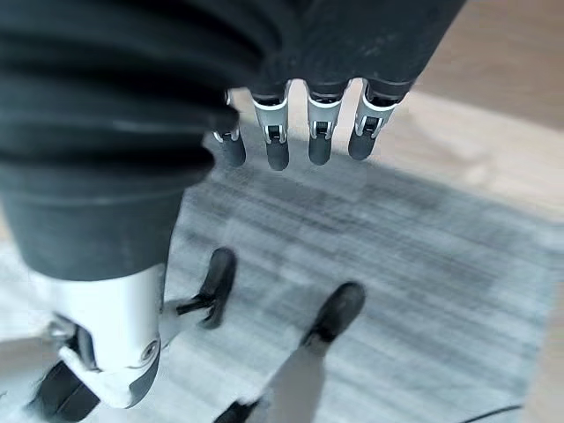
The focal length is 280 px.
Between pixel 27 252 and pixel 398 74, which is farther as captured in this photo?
pixel 27 252

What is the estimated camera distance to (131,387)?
26.6cm

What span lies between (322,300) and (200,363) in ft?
1.084

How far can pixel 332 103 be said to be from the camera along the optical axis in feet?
0.442

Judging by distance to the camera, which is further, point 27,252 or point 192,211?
point 192,211

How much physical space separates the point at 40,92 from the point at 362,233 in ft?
1.818

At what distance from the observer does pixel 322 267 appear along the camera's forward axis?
0.585 meters

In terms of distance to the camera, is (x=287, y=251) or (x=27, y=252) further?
(x=287, y=251)

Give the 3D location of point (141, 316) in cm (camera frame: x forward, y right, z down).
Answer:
(19.4, -8.7, 6.4)

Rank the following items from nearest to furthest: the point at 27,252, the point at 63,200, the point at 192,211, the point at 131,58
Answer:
the point at 131,58 < the point at 63,200 < the point at 27,252 < the point at 192,211

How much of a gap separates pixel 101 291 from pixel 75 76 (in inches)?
4.98

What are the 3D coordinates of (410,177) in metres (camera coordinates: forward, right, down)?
(0.537, 0.274, -0.091)

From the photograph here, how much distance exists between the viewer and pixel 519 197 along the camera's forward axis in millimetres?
416

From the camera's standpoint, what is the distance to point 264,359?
0.617 metres

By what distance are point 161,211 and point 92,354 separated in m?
0.165

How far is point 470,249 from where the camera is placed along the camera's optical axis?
50.9cm

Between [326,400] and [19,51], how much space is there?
675 mm

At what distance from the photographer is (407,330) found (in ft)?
1.765

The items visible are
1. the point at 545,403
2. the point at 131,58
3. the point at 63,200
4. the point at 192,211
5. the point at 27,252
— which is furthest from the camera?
the point at 192,211

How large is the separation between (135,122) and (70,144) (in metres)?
0.021

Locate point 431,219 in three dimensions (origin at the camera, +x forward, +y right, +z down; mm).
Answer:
(528, 309, -9)

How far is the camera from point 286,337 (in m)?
0.604

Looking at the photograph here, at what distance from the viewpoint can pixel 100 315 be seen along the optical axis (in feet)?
0.595
